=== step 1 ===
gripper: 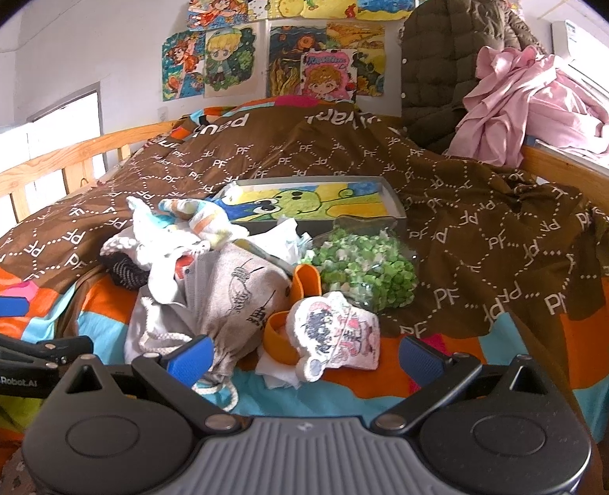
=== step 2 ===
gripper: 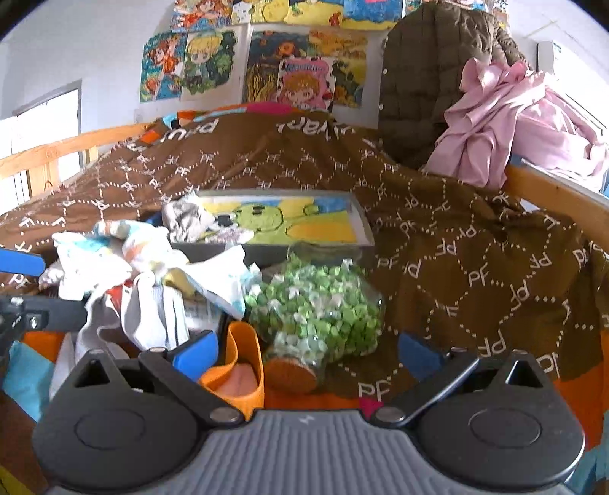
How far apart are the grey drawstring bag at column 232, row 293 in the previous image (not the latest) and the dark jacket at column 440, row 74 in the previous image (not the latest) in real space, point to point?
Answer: Approx. 903 mm
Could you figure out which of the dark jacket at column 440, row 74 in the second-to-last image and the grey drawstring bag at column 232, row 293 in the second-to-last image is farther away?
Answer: The dark jacket
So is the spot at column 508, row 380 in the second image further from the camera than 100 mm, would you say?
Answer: No
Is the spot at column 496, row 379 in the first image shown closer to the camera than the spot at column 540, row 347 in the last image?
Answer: Yes
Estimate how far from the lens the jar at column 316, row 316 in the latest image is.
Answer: Approx. 250 mm
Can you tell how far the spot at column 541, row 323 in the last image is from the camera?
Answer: Approx. 177 mm
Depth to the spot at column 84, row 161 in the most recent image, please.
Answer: Approx. 692 mm
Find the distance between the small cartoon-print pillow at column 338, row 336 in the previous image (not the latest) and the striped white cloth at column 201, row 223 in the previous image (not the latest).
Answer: Approx. 209 mm
